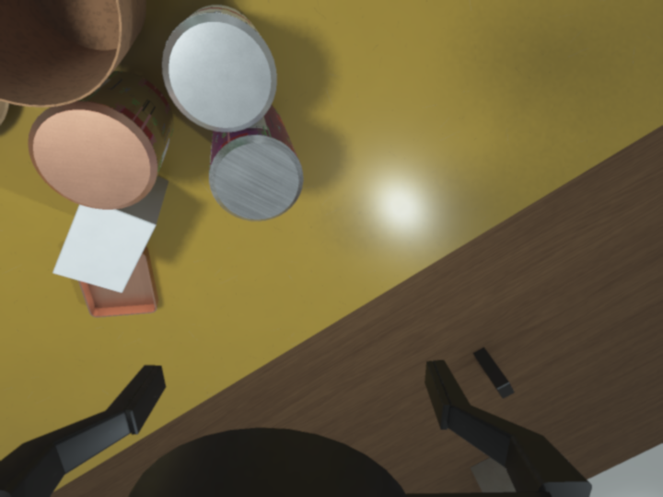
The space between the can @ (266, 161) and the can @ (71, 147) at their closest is 1.3 inches.
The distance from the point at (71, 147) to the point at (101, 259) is 4.1 inches.
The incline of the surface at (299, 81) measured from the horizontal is 0 deg.
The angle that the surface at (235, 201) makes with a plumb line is 90 deg.
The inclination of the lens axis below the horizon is 53 deg.
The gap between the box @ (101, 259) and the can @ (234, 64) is 3.9 inches.
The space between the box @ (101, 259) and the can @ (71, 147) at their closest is 0.2 inches.
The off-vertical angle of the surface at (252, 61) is 90 deg.
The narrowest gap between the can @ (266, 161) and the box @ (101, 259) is 2.4 inches.
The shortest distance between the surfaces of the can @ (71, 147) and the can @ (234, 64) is 1.2 inches.
